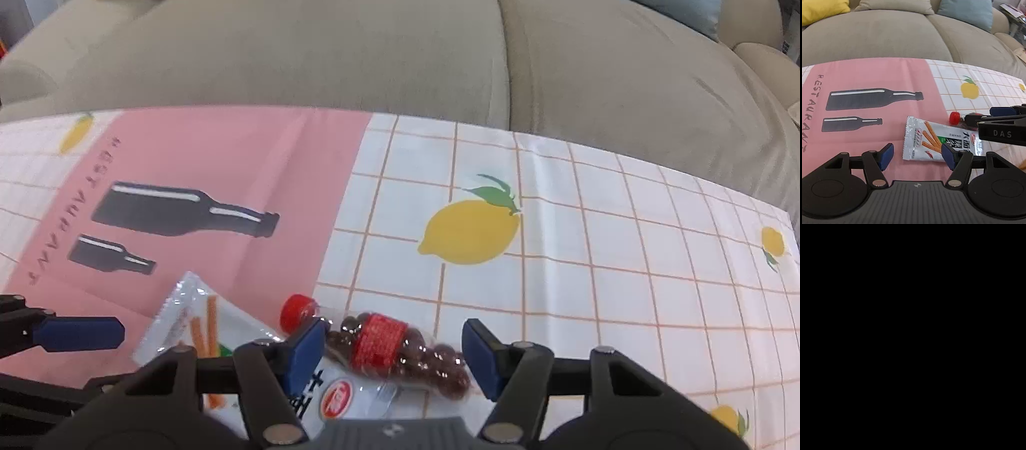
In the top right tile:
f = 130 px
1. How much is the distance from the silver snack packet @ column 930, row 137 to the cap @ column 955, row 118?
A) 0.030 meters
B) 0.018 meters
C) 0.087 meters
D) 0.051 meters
D) 0.051 meters
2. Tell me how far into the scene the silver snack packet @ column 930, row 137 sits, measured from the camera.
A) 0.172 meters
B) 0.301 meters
A) 0.172 meters
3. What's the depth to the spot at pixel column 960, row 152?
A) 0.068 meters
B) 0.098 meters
B) 0.098 meters
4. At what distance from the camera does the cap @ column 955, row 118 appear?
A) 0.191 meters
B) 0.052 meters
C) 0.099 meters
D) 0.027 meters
A) 0.191 meters
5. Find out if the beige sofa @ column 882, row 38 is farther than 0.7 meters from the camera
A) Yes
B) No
B) No
